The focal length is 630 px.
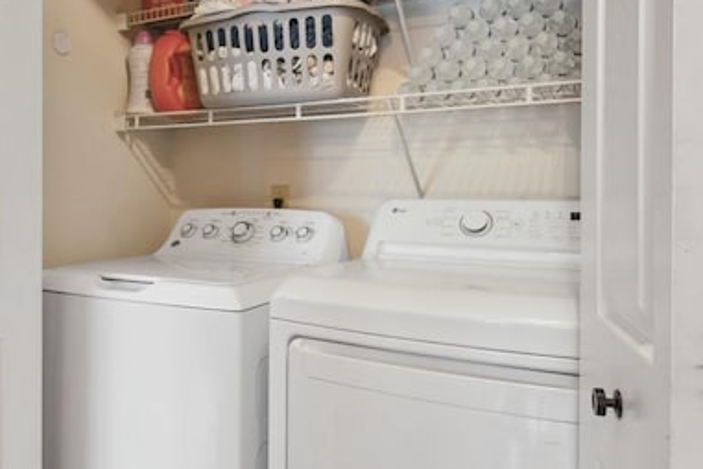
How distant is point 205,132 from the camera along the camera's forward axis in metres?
2.39

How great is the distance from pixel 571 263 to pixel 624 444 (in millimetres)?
797

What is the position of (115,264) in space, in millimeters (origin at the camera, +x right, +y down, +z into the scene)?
(-719, 93, 1855)

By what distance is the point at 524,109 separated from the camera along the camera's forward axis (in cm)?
195

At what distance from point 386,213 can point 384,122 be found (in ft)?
1.20

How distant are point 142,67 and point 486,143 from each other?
1.18 metres

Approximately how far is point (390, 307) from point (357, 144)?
979 mm

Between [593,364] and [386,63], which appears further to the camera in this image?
[386,63]

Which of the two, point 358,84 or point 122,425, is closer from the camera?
point 122,425

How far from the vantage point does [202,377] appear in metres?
1.48

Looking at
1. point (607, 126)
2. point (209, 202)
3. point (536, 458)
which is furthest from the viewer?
point (209, 202)

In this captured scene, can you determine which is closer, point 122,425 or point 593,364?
point 593,364

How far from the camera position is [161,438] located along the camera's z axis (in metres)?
1.54

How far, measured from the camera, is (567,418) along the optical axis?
1.18 m

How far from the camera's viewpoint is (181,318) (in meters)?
1.49

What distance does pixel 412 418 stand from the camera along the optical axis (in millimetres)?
1290

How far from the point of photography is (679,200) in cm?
69

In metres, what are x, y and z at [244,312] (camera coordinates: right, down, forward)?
(-0.25, 0.18, 1.45)

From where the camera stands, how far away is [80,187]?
80.1 inches

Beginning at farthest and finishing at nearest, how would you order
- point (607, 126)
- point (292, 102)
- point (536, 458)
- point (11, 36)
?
point (292, 102)
point (11, 36)
point (536, 458)
point (607, 126)

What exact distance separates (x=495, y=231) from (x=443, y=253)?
0.49 ft

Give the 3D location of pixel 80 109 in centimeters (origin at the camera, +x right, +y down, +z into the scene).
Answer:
(-92, -42, 202)

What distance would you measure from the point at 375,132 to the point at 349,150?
4.3 inches
